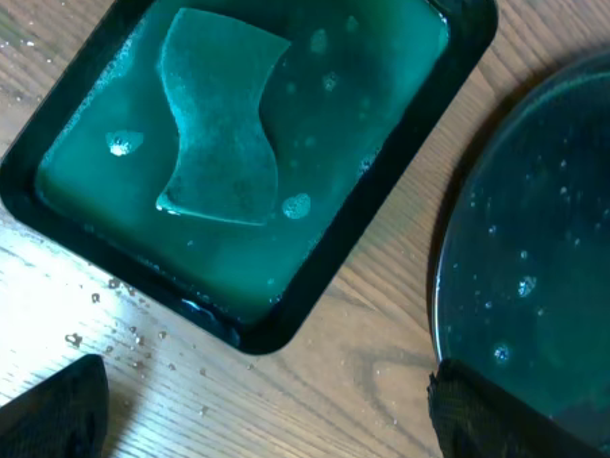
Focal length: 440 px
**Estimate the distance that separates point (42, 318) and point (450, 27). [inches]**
Around 13.0in, point to point.

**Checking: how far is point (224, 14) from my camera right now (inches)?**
Approximately 10.4in.

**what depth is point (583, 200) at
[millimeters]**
It's 371mm away.

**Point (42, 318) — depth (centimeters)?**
Looks like 25.8cm.

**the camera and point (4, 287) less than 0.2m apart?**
no

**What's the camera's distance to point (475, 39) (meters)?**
Roughly 0.294m from the viewpoint.

